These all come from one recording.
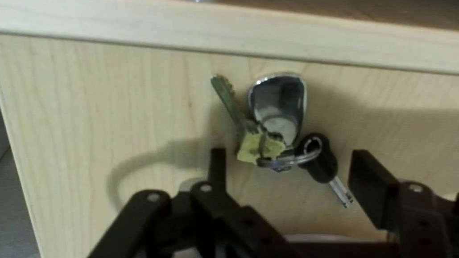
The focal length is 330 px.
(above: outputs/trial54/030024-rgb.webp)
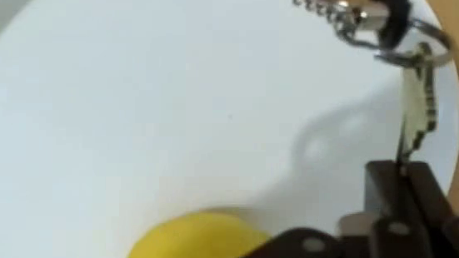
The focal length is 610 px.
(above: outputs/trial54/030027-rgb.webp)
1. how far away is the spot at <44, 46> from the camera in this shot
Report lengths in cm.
Approximately 25.8 cm.
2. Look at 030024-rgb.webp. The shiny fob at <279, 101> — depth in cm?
Approximately 14.7 cm.
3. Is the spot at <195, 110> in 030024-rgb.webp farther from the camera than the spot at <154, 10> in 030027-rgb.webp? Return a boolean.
False
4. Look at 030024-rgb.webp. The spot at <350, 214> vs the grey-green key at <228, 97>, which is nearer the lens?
The grey-green key at <228, 97>.
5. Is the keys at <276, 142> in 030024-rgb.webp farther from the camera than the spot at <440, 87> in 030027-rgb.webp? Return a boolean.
False
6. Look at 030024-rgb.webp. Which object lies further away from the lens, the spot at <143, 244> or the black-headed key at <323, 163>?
The black-headed key at <323, 163>.
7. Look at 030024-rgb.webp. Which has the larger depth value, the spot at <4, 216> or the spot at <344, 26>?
The spot at <4, 216>.
